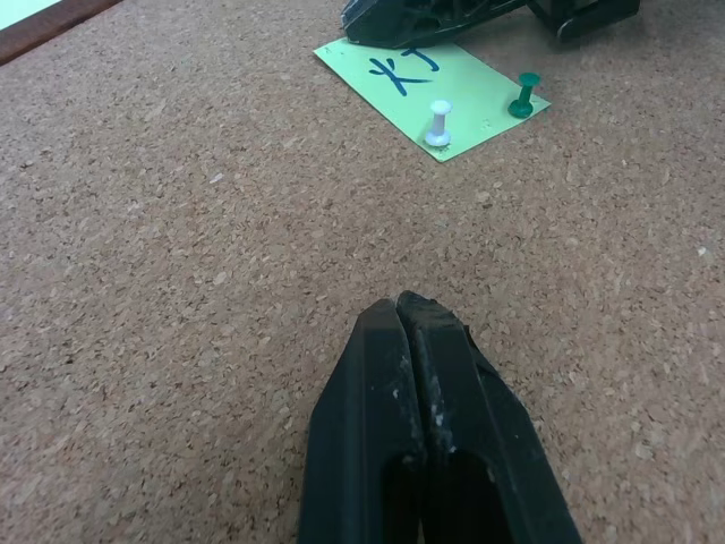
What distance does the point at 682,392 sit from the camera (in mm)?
97

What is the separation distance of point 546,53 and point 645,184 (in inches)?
2.87

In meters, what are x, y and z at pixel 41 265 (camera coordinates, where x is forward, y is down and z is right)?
(0.116, -0.002, -0.084)

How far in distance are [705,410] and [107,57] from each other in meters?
0.22

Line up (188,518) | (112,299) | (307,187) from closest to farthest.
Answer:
(188,518) → (112,299) → (307,187)

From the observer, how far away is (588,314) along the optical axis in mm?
108

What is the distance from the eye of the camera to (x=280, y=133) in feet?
0.47

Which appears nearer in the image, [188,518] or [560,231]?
[188,518]

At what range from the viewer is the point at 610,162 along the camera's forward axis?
0.14 m

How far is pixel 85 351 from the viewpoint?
10.2 centimetres

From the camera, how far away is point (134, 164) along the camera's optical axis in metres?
0.14

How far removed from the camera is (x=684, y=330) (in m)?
0.11

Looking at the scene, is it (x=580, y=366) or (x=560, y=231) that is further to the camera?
(x=560, y=231)

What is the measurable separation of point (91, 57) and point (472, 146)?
150mm

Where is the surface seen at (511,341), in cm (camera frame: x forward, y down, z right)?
(10.4, 1.6, 3.5)

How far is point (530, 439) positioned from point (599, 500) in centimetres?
3.9

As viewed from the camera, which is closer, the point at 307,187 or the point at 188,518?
the point at 188,518

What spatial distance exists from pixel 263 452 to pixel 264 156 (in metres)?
0.09

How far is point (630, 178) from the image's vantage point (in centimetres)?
13.4

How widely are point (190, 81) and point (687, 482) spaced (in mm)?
184

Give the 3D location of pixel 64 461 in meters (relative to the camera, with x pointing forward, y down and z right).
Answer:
(0.089, 0.038, -0.060)

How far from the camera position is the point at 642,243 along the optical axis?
12.0 centimetres

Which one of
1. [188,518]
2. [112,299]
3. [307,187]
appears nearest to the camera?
[188,518]
